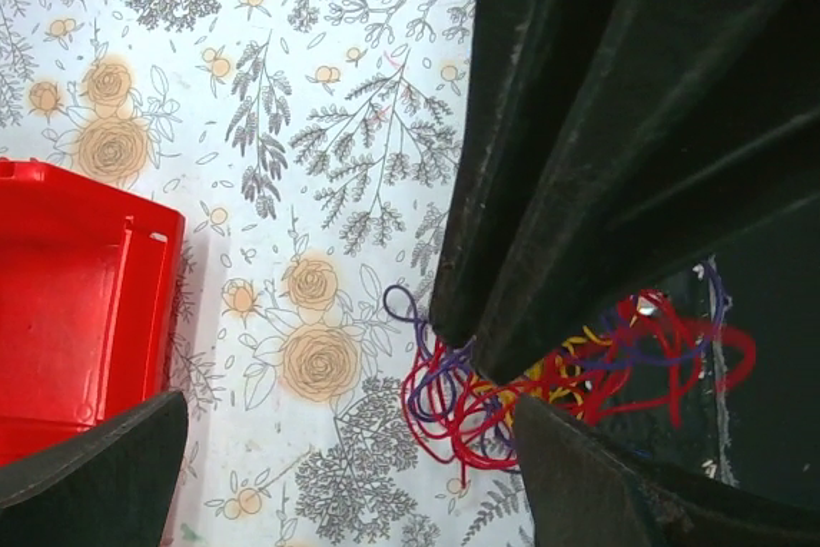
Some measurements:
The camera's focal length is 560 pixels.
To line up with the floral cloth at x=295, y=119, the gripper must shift left.
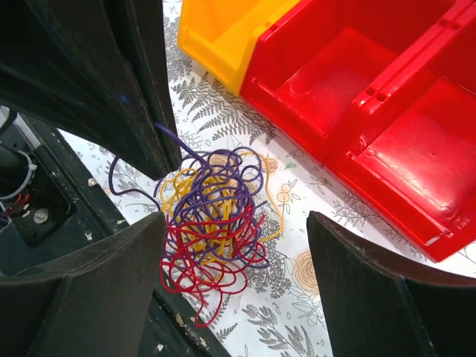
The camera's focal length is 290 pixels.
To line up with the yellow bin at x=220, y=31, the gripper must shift left.
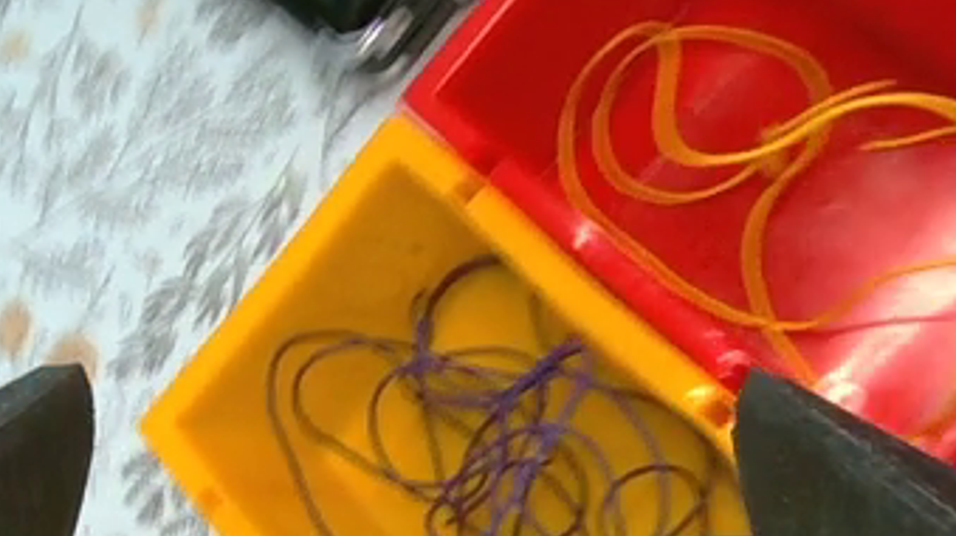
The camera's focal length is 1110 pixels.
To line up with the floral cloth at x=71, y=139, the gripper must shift left.
